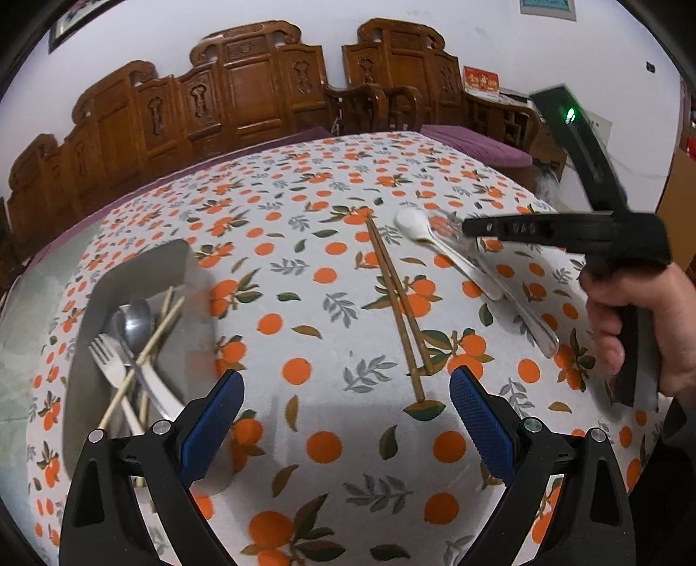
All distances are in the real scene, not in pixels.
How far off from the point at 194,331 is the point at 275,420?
0.262 ft

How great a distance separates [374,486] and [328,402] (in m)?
0.06

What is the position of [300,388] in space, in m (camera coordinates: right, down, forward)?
(-0.031, 0.062, 0.170)

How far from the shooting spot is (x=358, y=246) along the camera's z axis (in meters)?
0.27

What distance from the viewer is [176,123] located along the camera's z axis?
83.4cm

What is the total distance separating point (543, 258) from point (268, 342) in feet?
1.00

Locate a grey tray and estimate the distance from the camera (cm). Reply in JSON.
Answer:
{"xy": [131, 270], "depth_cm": 20.1}

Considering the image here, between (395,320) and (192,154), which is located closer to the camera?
(395,320)

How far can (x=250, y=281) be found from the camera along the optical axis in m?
0.24

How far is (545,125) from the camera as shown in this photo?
3.019 feet

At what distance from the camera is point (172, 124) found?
82.9 cm

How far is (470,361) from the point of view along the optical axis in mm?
176

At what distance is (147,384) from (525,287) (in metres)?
0.34

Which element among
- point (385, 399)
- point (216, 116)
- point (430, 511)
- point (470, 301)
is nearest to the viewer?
point (430, 511)

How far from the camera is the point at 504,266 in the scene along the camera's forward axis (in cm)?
24.4

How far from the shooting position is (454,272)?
23.8cm

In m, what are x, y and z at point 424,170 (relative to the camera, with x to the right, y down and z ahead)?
(0.134, -0.219, 0.416)

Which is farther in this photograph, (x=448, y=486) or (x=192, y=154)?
(x=192, y=154)
